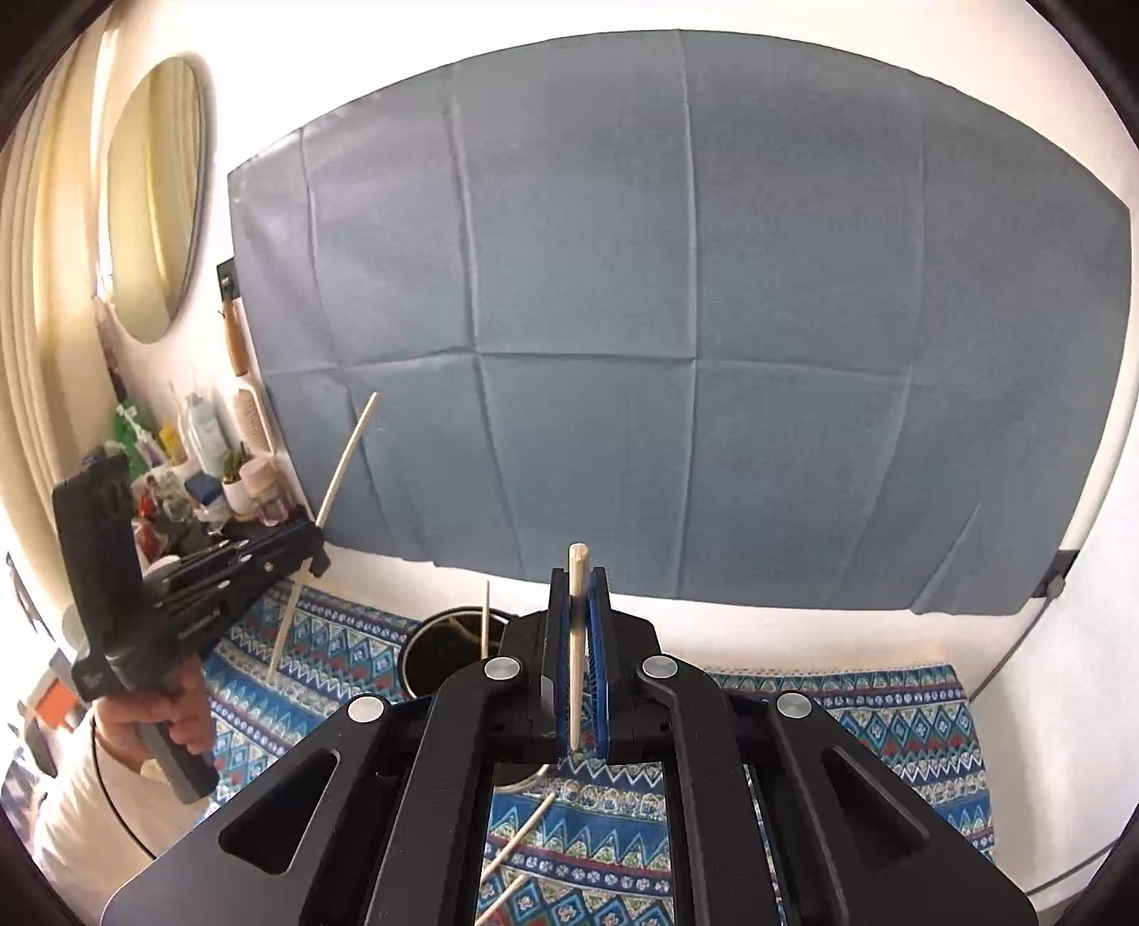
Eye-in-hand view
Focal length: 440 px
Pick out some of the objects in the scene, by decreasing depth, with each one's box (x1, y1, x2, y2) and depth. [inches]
- small potted plant: [222, 443, 253, 518]; 23.1 in
- white plastic bottle: [186, 392, 229, 479]; 22.8 in
- wooden hairbrush: [221, 298, 275, 454]; 21.2 in
- grey cloth sheet: [229, 31, 1131, 613]; 13.2 in

